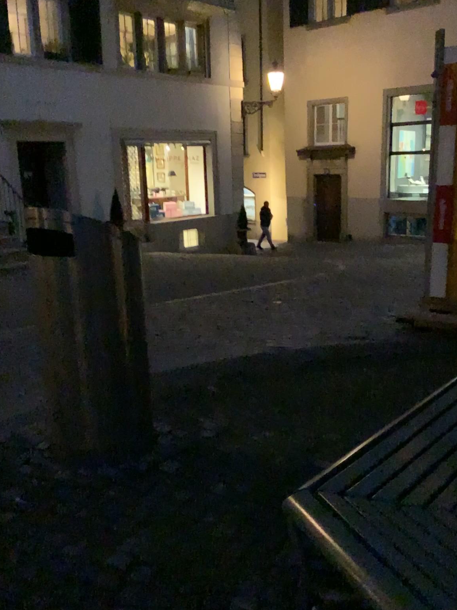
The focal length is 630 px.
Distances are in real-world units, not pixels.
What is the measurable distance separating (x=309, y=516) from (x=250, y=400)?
2.11m

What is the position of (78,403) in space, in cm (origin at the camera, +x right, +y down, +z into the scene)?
(-68, 45, 290)

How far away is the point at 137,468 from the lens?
2884 mm

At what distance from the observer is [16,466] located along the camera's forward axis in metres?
2.88

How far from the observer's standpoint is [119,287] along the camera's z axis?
2.77m

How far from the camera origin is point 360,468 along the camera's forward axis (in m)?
1.96

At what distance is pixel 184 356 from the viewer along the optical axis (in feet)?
15.4

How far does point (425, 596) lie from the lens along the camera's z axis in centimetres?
136

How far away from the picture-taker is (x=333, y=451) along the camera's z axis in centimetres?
303

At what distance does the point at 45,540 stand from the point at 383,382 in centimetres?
237

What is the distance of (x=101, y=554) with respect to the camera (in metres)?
2.25

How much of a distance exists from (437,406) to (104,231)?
1543 millimetres

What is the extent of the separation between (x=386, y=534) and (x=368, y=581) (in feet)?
0.71

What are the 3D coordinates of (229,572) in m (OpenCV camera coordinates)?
(0.00, 0.89, 2.10)

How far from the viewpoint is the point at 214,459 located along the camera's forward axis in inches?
118

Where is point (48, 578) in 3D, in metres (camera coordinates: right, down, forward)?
(-0.60, 0.91, 2.13)
